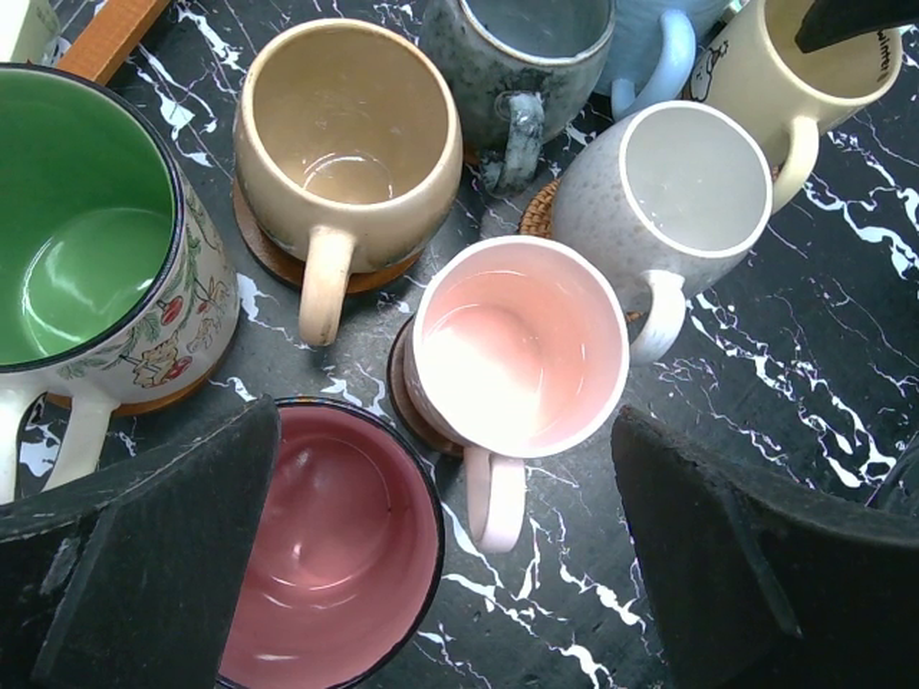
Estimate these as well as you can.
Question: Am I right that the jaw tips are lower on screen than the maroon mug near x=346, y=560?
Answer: No.

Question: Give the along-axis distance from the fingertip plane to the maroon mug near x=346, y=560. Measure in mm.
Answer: ~16 millimetres.

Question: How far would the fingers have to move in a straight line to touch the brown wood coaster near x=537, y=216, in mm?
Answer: ~215 millimetres.

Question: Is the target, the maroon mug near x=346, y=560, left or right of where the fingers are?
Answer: Left.

